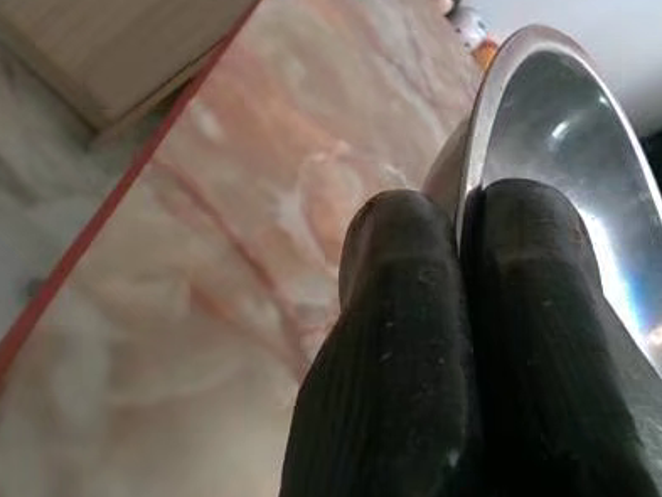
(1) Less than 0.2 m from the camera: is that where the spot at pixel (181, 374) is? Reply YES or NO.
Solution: NO
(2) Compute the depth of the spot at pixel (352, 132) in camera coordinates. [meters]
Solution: 0.462 m
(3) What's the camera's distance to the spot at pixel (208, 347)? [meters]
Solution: 0.270 m
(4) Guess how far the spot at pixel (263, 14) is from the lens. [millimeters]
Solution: 435 mm
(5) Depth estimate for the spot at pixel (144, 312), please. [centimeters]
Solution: 25.3 cm
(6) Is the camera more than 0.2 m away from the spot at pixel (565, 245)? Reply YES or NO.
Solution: NO
